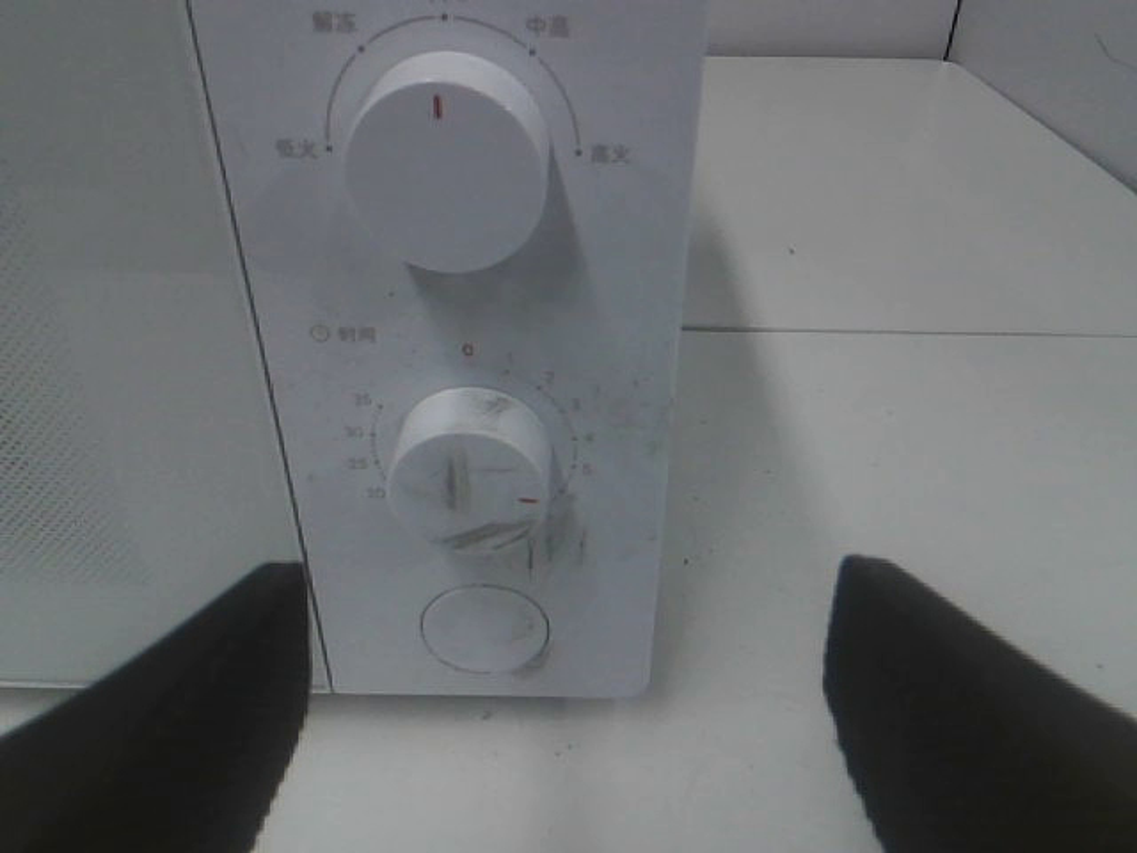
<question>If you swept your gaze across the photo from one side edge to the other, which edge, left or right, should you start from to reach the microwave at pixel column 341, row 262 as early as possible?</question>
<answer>Left.</answer>
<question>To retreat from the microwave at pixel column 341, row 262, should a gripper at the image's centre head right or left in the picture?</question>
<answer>Right.</answer>
